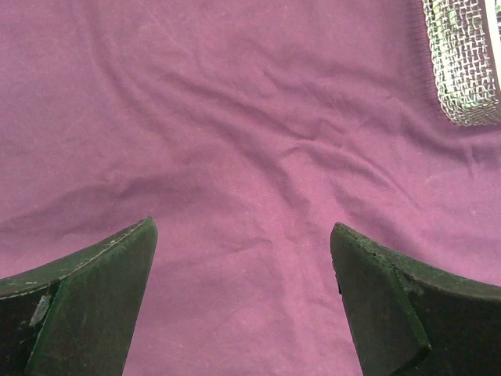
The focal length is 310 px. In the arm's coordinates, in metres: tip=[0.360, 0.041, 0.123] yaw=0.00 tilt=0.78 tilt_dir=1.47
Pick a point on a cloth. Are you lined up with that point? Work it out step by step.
Cloth: at (254, 124)
Going straight down, the gripper lands at: (230, 200)
Error right in the picture ~ 0.019 m
Error up in the picture ~ 0.061 m
Picture right, in the arm's axes = (cos(yaw), sin(yaw)) = (cos(0.00), sin(0.00)) = (1.000, 0.000)
Picture up, in the arm's axes = (-sin(yaw), cos(yaw)) = (0.000, 1.000)
Move = error right * picture right + error up * picture up = 0.019 * (1.000, 0.000) + 0.061 * (0.000, 1.000) = (0.019, 0.061) m
Target = tip + move = (0.360, 0.041) + (0.019, 0.061) = (0.379, 0.102) m
Distance to move = sqrt(0.019**2 + 0.061**2) = 0.064 m
Lined up (within 0.02 m)? 0.064 >= 0.02, so no
